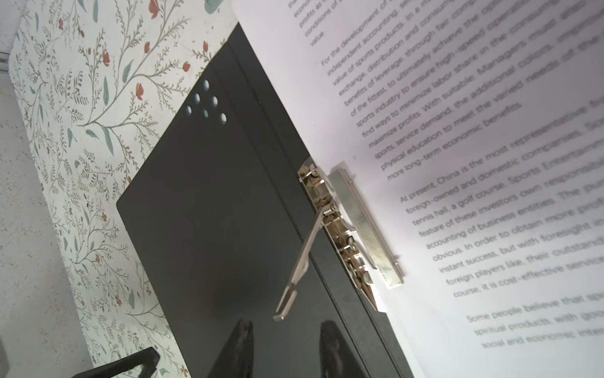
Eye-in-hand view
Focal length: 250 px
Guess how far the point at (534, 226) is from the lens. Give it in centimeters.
I'd estimate 11.3 cm.
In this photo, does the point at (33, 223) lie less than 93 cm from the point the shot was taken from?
yes
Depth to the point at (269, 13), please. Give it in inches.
6.3 in.
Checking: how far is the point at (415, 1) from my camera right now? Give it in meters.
Approximately 0.122 m.
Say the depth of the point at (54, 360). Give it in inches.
The camera is 19.2 in from the point at (54, 360).
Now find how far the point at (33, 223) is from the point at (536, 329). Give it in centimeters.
Best guess: 79.8 cm.
